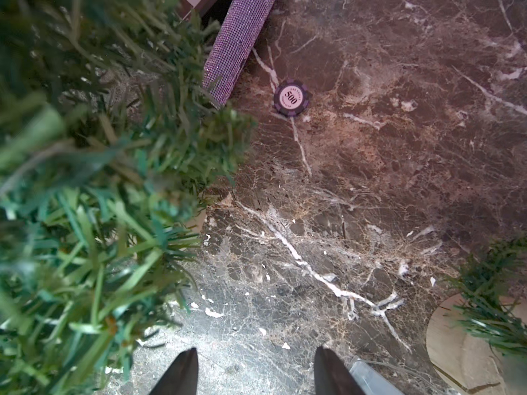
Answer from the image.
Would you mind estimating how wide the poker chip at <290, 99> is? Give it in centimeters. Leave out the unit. 3.9
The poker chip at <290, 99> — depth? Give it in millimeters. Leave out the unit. 283
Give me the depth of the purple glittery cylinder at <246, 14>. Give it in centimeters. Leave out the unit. 26.8
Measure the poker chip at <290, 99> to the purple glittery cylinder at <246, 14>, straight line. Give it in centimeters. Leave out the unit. 9.5
